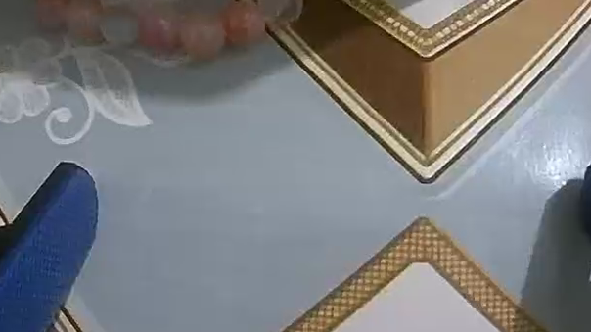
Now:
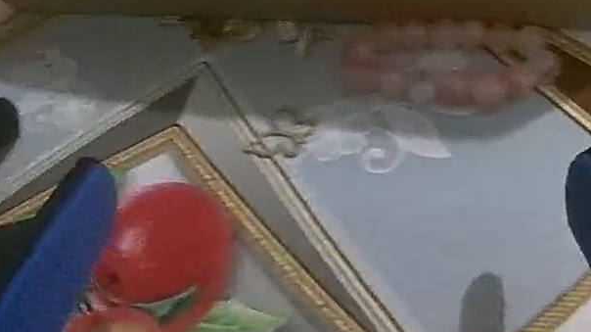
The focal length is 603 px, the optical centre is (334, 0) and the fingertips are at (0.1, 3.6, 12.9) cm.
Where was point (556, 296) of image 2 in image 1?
[293, 320]
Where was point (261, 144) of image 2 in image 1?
out of view
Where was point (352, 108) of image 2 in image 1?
[41, 51]
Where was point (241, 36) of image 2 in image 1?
out of view
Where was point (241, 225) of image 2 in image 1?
out of view
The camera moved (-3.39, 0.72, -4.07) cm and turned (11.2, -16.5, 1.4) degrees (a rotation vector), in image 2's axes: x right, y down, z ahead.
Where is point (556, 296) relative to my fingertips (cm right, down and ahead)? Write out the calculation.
Same point in image 1: (293, 320)
Lens distortion: significant, but it mostly cancels in the depth
Corrected for the turn = (293, 320) rotated by (-11.2, 16.5, -1.4) degrees = (487, 502)
Shift in y = 502 − 296 = 206 px
Pixels from centre = 502 − 0 = 502 px
Depth = (focal length × move down − pixels from centre × move ahead) ÷ shift = (603 × 0.72 − 502 × (-4.07)) ÷ 206 = (434.16 − (-2043.14)) ÷ 206 = 2477.3 ÷ 206 = 12.0 cm
Right of the camera ≈ 5.1 cm
Down from the camera ≈ 6.8 cm
From the fingertips = (right, down, depth) − fingertips = (5.1, 6.8, 12.0) − (0.1, 3.6, 12.9) = (5.0, 3.2, -0.9) cm
Between the fingers? no
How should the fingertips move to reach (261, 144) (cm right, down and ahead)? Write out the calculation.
Same point in image 1: out of view, so can't triangulate
Depth ≈ 17.8 cm
Right of the camera ≈ -2.2 cm
Down from the camera ≈ 4.4 cm
From the fingertips = (right, down, depth) − fingertips = (-2.2, 4.4, 17.8) − (0.1, 3.6, 12.9) = (-2.3, 0.8, 4.9) cm
Between the fingers? no
